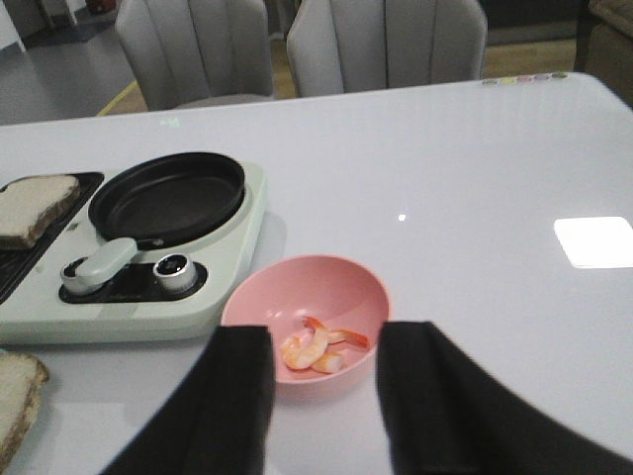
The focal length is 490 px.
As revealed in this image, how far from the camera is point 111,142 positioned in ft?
2.71

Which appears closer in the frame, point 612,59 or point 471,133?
point 471,133

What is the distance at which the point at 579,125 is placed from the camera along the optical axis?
673 mm

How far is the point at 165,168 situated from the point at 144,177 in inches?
1.01

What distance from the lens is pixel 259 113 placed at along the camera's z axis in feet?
2.80

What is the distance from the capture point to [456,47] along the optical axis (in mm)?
1161

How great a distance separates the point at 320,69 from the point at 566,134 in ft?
2.40

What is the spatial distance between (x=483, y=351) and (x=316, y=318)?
13.9 centimetres

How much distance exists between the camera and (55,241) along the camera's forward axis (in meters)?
0.50

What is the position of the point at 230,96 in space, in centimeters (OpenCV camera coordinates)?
(-30.4, -47.4, 178.9)

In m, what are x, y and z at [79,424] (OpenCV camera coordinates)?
(-0.187, 0.158, 0.393)

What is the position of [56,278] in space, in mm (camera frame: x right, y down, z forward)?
(-236, 48, 452)

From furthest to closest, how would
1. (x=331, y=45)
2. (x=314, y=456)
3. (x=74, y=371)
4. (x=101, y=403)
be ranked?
(x=331, y=45) > (x=74, y=371) > (x=101, y=403) > (x=314, y=456)

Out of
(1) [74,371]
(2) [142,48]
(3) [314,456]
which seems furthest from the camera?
(2) [142,48]

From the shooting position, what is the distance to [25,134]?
2.993ft

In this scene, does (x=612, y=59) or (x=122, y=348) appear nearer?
(x=122, y=348)

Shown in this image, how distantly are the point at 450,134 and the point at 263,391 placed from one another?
2.181 feet

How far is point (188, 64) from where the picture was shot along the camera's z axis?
1727mm

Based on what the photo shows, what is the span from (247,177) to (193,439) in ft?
1.62

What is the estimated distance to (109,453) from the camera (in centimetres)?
36.9

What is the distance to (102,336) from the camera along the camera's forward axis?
0.42 meters

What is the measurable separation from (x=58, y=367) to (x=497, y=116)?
25.34 inches

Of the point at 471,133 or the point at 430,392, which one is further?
the point at 471,133
